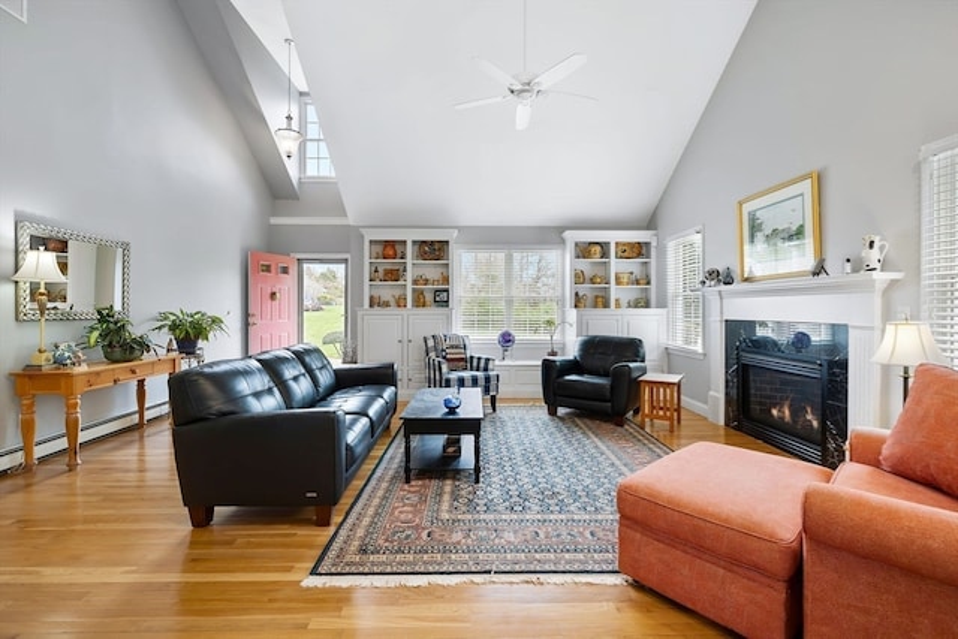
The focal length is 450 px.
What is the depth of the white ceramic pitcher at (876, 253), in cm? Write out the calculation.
Endpoints: (874, 235), (874, 271)
Actual size ≈ 23.5 cm
Size in pixels = 271 - 235 = 36 px
Depth = focal length * actual size / size in pixels = 450 * 23.5 / 36 = 293.8 cm
